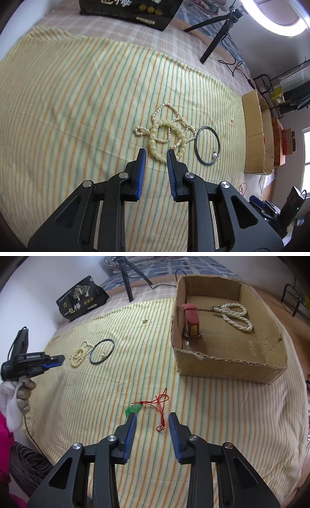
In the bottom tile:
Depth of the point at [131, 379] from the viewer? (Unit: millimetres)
198 mm
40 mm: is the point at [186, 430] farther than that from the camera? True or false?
true
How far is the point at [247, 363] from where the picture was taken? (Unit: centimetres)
9.4 cm
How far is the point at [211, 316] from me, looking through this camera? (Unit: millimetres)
198 mm
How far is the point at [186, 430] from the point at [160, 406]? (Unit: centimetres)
8.5 cm
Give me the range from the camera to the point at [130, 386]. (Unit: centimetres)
19.5 cm
